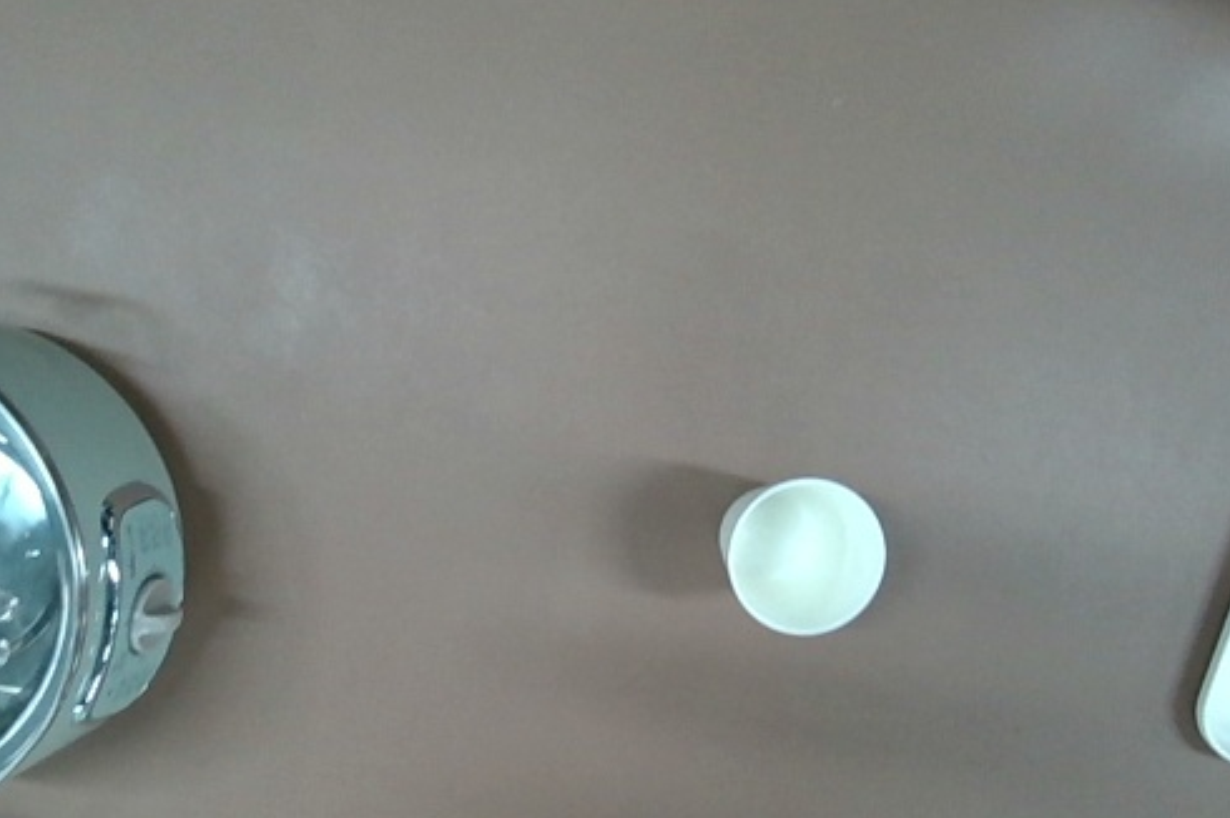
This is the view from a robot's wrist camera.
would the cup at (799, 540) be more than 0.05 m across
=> yes
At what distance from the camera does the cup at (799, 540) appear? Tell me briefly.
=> Roughly 0.482 m from the viewpoint.
